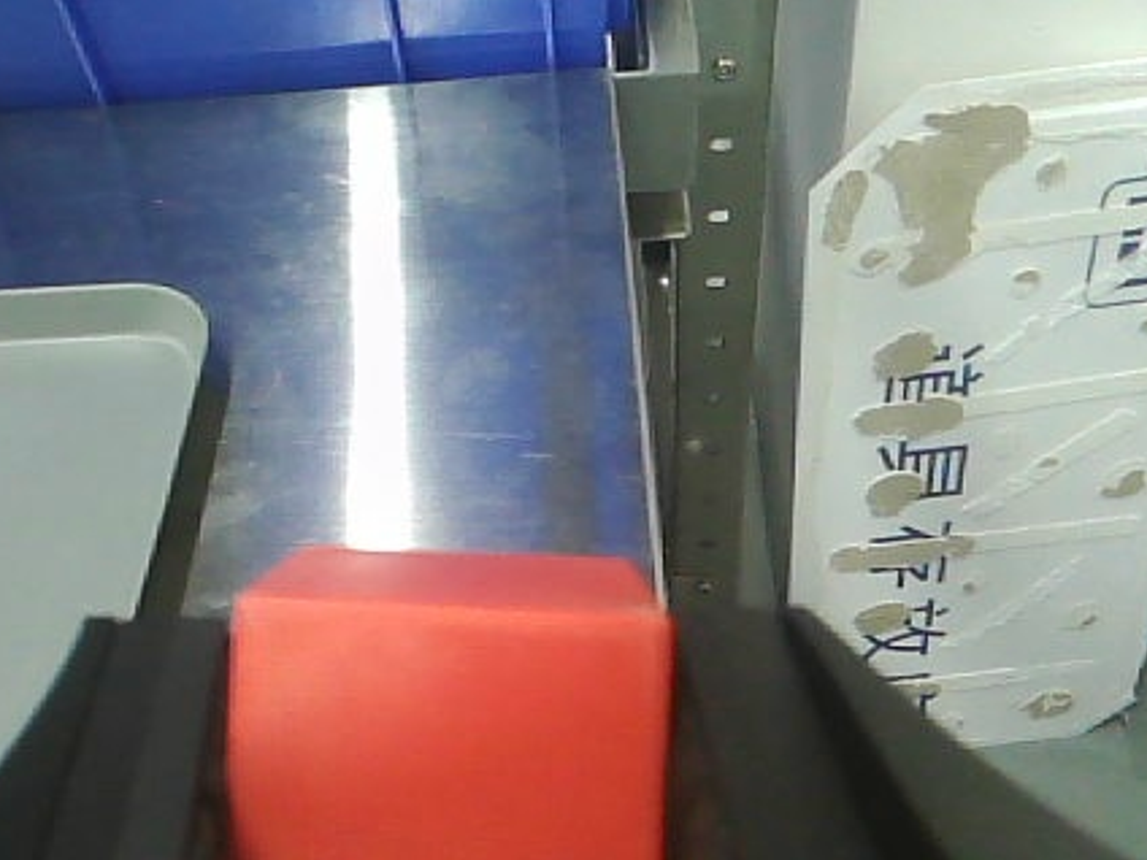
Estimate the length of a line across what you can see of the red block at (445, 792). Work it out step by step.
Physical span: about 3.2 cm
Edge pixels: (224, 790), (663, 795)
Apparent span = sqrt((663 - 224)^2 + (795 - 790)^2) = 439 px
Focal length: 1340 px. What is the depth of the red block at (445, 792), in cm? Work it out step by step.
Depth = focal length * physical span / apparent span = 1340 * 3.2 / 439 = 9.8 cm
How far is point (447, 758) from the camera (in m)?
0.100
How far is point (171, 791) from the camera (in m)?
0.090
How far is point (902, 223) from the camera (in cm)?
85.4
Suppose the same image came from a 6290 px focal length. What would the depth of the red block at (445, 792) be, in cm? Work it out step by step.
Depth = focal length * physical span / apparent span = 6290 * 3.2 / 439 = 45.8 cm
